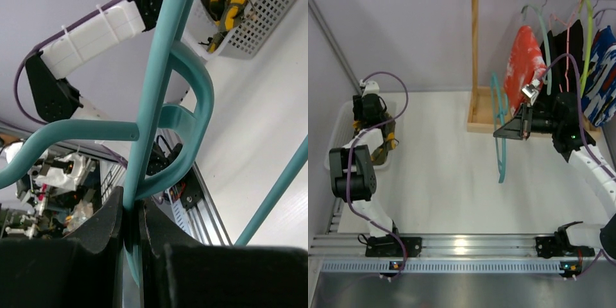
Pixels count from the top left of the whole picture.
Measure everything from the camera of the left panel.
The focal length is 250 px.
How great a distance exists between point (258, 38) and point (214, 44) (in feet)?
0.321

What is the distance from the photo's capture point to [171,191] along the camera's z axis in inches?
28.35

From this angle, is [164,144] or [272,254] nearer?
[272,254]

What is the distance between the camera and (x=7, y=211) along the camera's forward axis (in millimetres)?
3435

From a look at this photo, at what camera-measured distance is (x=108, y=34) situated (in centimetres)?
41.0

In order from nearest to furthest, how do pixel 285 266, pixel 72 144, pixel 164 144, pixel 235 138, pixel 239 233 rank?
1. pixel 285 266
2. pixel 239 233
3. pixel 235 138
4. pixel 164 144
5. pixel 72 144

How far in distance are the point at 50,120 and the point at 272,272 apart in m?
0.476

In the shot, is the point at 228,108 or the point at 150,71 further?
the point at 228,108

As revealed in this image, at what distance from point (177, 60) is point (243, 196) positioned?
46.1 centimetres

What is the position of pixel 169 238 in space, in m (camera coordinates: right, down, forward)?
(0.005, 0.025, 0.076)

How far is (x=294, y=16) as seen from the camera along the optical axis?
1.648ft

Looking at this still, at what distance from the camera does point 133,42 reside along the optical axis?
0.733 meters

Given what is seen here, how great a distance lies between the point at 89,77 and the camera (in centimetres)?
77.7

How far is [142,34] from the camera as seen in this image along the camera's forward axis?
2.365 feet

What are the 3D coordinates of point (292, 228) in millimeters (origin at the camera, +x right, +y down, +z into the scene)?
(214, 115, 398)

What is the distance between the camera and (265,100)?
51.0cm

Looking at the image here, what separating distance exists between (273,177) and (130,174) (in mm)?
415
